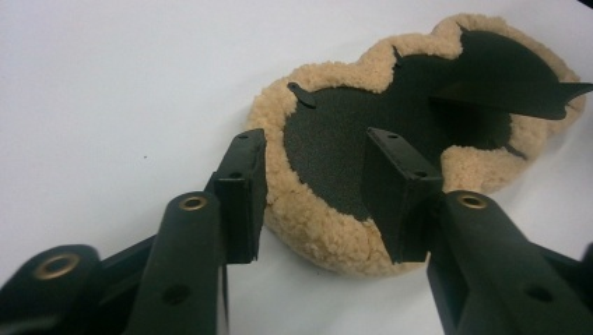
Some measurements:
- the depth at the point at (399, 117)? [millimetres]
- 187 mm
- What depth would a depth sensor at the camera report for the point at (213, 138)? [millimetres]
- 178 mm
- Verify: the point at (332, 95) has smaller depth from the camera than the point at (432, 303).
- No
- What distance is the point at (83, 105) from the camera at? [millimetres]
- 171 mm
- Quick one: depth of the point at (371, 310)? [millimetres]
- 145 mm
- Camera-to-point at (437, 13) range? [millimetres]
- 332 mm
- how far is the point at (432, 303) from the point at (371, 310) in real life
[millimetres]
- 34 mm
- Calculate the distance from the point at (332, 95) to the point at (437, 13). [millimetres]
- 237 mm
